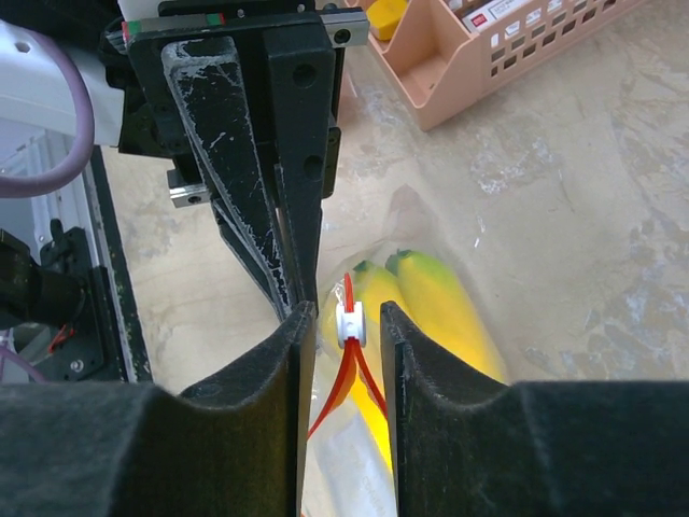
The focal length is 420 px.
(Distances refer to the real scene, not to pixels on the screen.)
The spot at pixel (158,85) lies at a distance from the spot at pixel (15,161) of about 0.686m.
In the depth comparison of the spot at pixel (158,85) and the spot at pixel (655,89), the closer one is the spot at pixel (158,85).
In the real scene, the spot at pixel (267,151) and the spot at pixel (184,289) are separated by 0.382m, point to point.
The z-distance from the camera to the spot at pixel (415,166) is 0.441m.
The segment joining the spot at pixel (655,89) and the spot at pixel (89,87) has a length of 0.455m.
